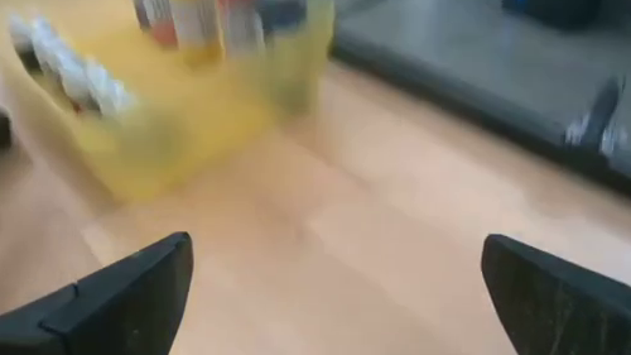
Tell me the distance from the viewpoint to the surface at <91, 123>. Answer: 7.6in.
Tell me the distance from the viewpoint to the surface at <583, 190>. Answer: 9.9in.
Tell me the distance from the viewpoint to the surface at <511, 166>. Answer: 10.5in.
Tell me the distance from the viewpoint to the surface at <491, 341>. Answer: 7.1in.
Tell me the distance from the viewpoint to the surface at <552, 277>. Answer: 3.3in.
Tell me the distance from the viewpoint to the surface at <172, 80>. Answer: 13.6in.
